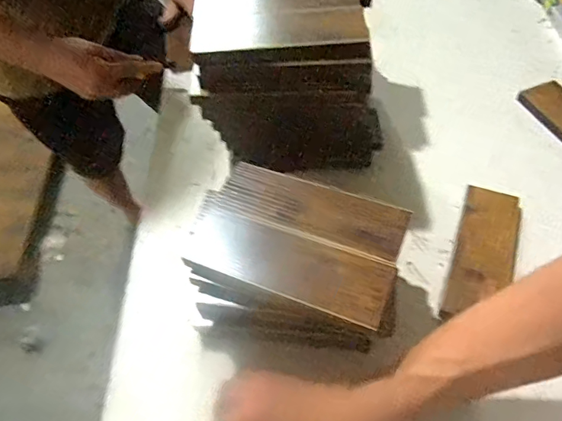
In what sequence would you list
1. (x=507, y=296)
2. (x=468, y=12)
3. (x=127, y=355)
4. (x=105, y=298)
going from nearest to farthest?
(x=507, y=296)
(x=127, y=355)
(x=468, y=12)
(x=105, y=298)

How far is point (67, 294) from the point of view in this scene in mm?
1486

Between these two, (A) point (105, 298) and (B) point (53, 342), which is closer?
(B) point (53, 342)

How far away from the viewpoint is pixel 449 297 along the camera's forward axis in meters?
0.49

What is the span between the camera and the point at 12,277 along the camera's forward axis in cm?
145.6

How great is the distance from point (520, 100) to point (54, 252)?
141.7 centimetres

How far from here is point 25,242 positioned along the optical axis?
1496 mm

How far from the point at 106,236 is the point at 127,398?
121.1cm

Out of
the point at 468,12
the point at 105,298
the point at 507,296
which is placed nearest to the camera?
the point at 507,296

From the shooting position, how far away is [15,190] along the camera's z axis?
150.9 centimetres

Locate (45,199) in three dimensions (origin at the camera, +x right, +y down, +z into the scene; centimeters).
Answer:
(-78.5, -3.6, 153.1)

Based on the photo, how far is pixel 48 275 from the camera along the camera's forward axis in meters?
1.48

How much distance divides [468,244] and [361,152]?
0.16 metres

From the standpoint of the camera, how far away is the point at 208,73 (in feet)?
1.58

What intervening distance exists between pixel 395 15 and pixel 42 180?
4.056ft

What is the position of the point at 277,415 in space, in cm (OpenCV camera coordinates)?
(-0.3, 17.0, 37.9)

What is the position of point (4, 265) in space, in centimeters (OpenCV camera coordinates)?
(-88.2, 17.7, 146.3)

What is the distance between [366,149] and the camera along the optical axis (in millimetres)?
562

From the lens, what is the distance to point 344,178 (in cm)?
56.6

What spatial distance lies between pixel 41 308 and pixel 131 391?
1.15 meters

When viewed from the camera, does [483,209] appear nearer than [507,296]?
No

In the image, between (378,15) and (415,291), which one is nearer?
(415,291)

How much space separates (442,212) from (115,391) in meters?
0.41
